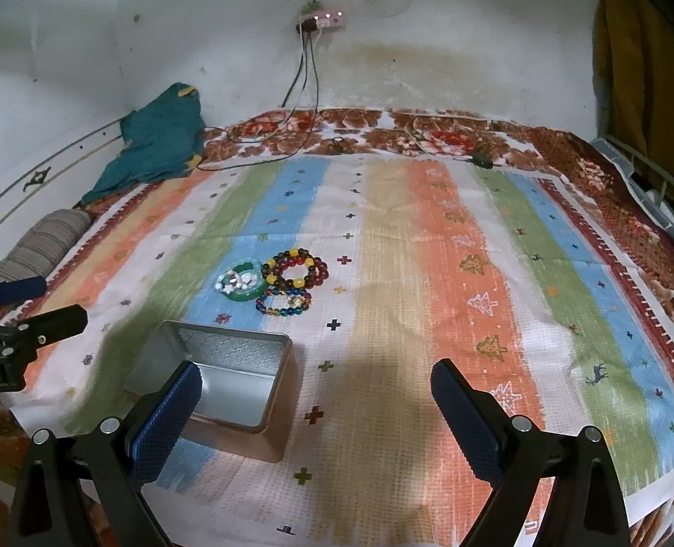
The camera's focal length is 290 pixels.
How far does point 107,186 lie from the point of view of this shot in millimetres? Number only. 727
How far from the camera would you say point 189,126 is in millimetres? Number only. 910
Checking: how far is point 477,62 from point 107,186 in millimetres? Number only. 1361
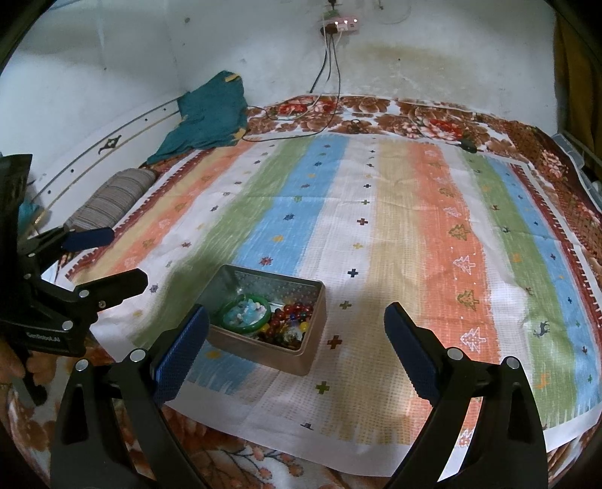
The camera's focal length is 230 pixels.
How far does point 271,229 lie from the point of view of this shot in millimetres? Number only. 432
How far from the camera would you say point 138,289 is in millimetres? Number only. 122
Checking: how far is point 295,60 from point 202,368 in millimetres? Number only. 1182
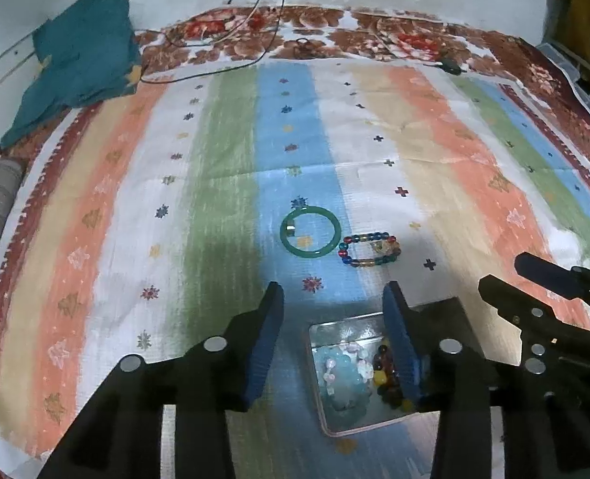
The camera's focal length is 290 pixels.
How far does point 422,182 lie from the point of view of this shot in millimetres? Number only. 393
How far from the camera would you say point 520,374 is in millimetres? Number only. 58
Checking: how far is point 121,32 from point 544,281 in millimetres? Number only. 1090
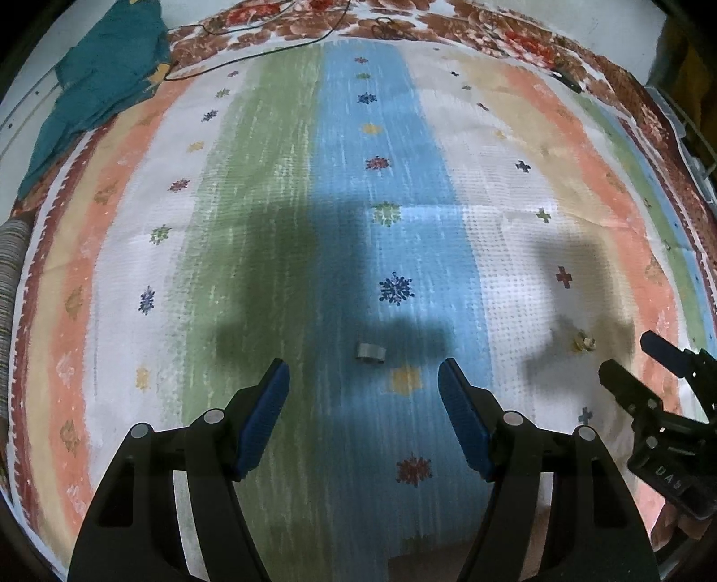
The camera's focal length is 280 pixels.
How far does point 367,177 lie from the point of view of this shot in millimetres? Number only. 207
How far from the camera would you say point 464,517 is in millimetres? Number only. 126
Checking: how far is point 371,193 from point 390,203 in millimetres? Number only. 17
